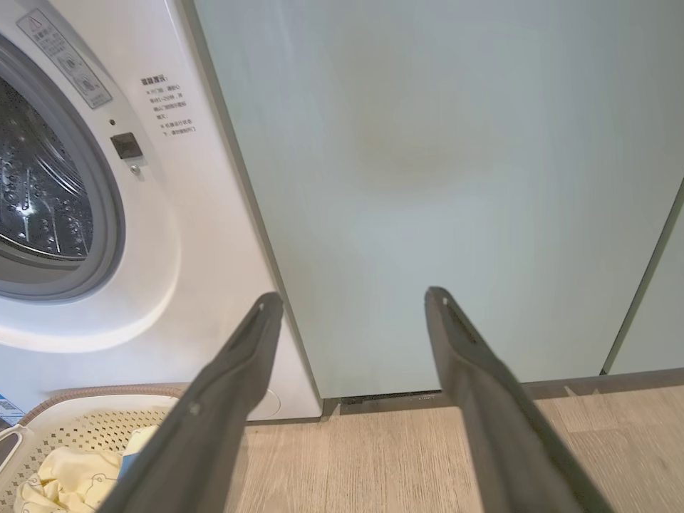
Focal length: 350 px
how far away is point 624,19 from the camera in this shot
Estimated at 24.4 centimetres.
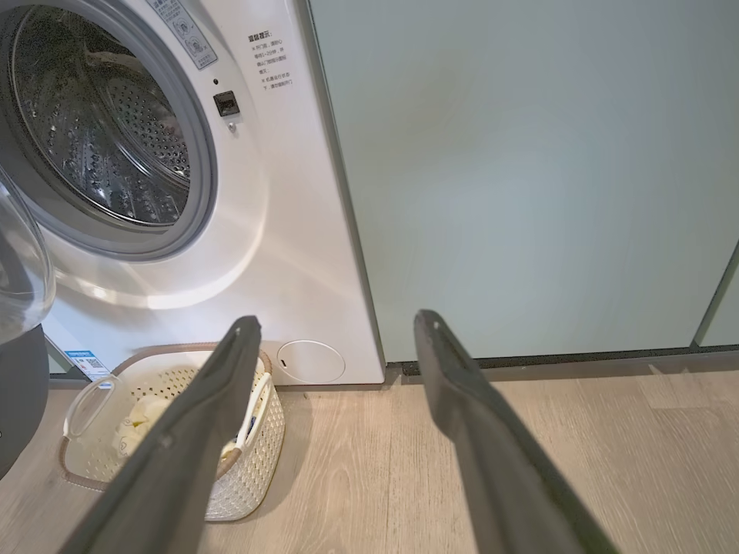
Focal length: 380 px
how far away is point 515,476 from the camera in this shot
Estimated at 6.6 centimetres.
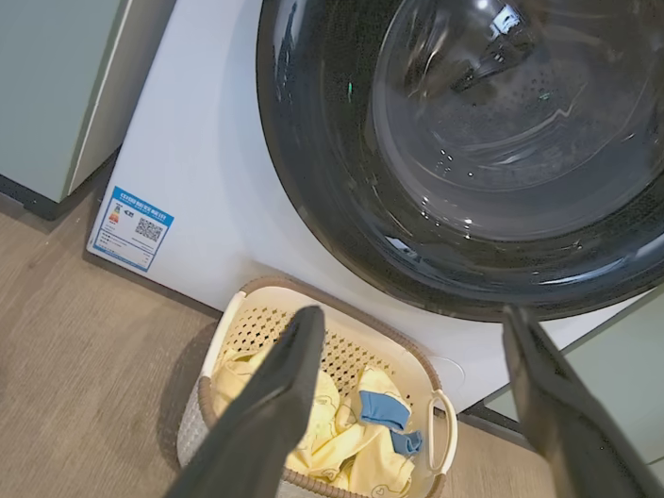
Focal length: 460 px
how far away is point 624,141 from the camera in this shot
Estimated at 41.5 centimetres.
